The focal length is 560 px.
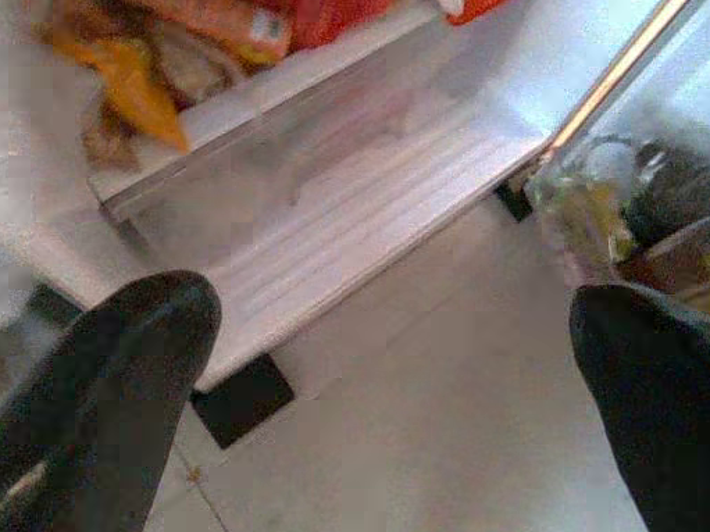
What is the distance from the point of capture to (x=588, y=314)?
10.1 centimetres

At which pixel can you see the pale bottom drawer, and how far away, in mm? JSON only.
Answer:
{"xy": [356, 190], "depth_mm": 771}

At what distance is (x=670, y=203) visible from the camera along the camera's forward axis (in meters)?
0.705

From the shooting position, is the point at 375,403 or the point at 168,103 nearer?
the point at 168,103

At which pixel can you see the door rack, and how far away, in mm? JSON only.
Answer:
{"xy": [648, 215], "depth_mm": 736}

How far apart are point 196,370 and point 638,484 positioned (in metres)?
0.074

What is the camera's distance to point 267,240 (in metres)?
0.731

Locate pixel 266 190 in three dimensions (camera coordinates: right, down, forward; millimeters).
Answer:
(-112, -95, 692)

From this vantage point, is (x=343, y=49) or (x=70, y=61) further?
(x=343, y=49)

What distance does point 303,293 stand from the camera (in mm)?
725

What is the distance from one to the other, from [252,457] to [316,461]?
0.279 ft

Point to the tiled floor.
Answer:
(452, 468)

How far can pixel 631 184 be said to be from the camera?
0.734 meters

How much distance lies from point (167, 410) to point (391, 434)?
0.727 metres

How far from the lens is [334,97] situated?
1.957 feet

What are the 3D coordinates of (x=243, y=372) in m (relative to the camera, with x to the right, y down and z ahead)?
(-0.149, 0.142, 0.748)

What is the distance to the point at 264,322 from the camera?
27.96 inches

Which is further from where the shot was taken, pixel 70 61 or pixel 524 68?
pixel 524 68

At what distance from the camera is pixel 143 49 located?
40.6 centimetres

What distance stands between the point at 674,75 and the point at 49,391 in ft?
2.366
